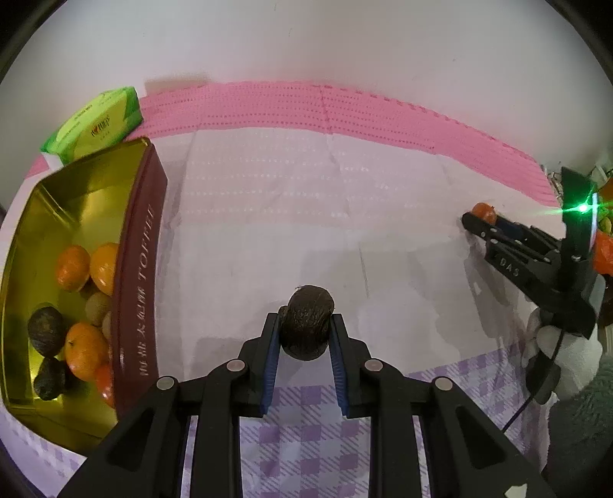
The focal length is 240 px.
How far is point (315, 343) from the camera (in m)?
0.110
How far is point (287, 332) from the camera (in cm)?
11.1
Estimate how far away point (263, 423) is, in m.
0.118
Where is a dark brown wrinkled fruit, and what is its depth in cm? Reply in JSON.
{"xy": [305, 317], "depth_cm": 11.1}
